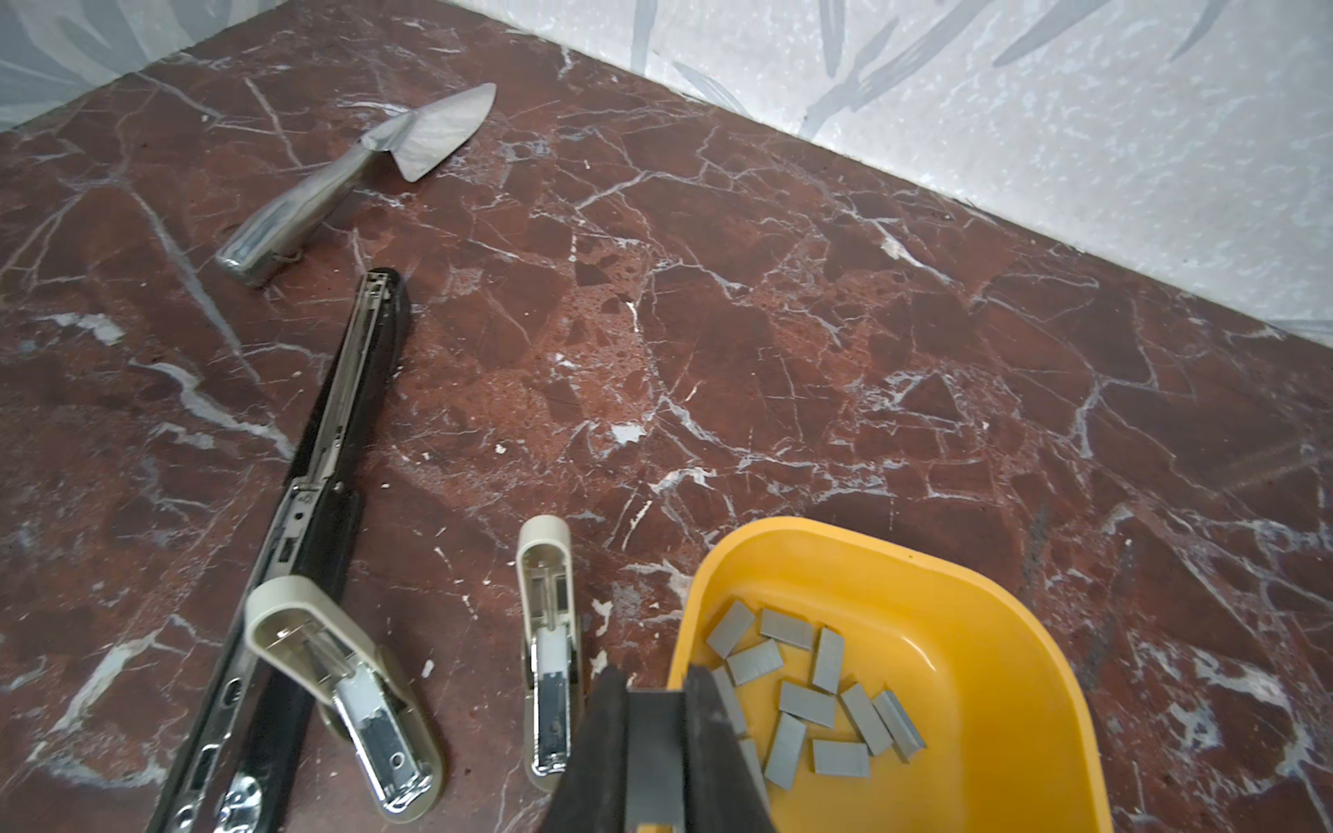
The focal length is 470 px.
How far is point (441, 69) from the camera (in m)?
0.47
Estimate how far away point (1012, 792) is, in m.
0.20
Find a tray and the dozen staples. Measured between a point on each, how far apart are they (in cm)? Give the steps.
Tray: pixel (901, 557), depth ~ 21.0 cm
Dozen staples: pixel (806, 702), depth ~ 23.0 cm
Offset across the image ~ 8.0 cm
Depth offset = 23.0 - 21.0 = 2.0 cm
Total distance = sqrt(offset across the image**2 + depth offset**2) = sqrt(8.0**2 + 2.0**2) = 8.2 cm
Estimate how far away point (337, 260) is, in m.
0.34
